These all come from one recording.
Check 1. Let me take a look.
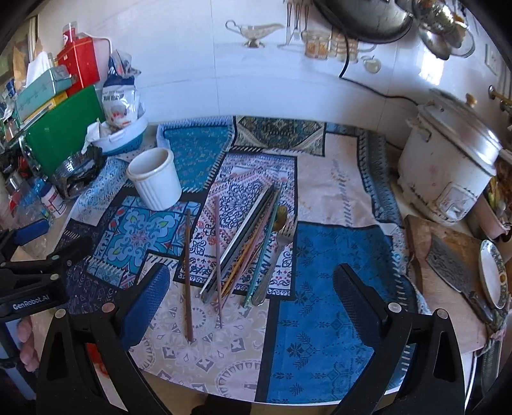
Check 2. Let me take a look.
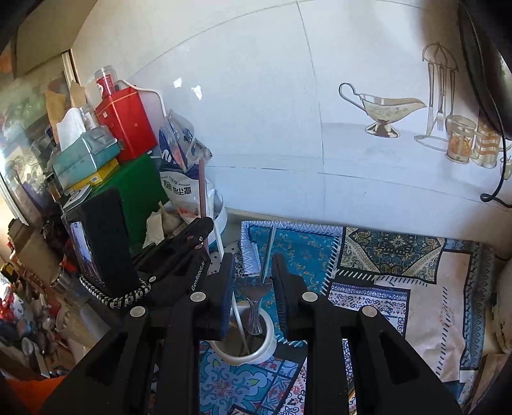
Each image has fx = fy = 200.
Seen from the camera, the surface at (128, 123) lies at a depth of 39.5 cm.
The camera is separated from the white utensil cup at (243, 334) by 25.7 cm.
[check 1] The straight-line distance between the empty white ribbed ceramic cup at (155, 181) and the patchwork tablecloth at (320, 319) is 33.4 cm.
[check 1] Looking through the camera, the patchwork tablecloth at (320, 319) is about 23.3 cm away.
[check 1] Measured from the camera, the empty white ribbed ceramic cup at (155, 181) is 30.4 cm away.
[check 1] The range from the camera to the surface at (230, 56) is 37.0 cm.
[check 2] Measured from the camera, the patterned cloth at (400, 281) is 29.1 cm away.
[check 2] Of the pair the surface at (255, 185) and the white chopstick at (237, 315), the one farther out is the surface at (255, 185).
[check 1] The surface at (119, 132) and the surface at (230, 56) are 34.0 cm apart.
